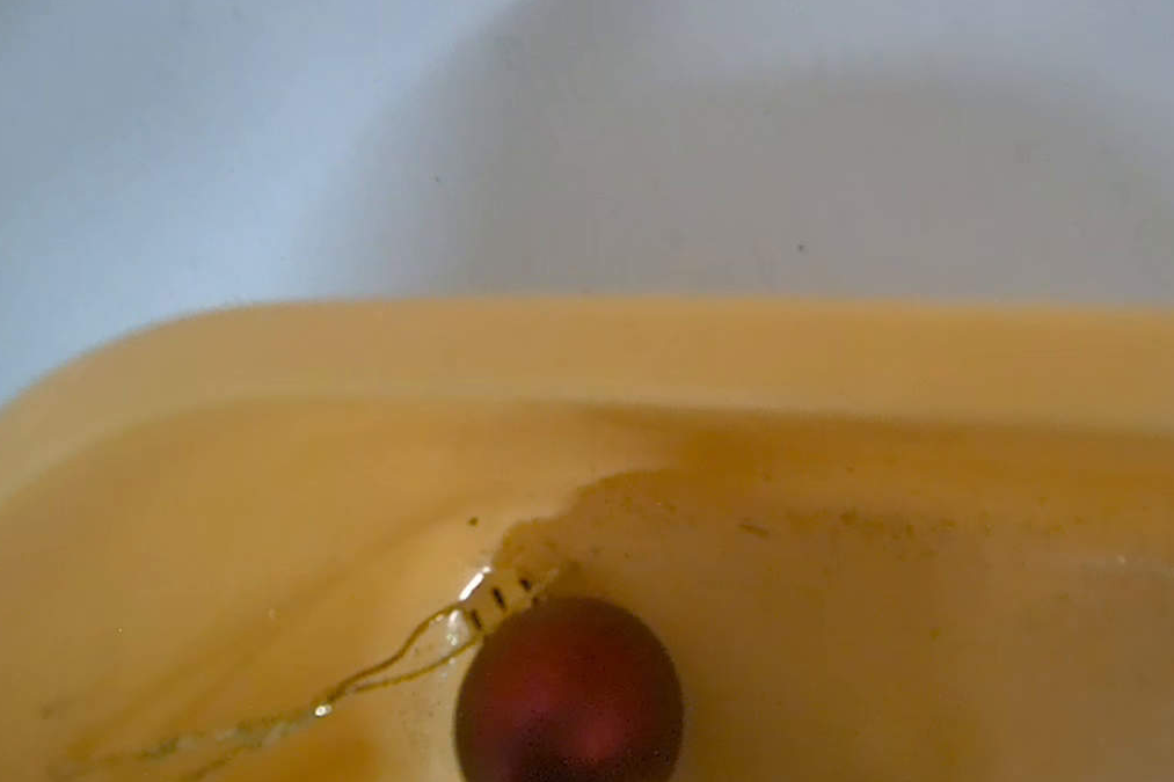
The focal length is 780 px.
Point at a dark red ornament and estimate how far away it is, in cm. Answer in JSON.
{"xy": [567, 703], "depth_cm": 9.8}
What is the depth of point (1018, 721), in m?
0.098
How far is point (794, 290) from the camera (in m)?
0.105
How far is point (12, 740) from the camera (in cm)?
6.9
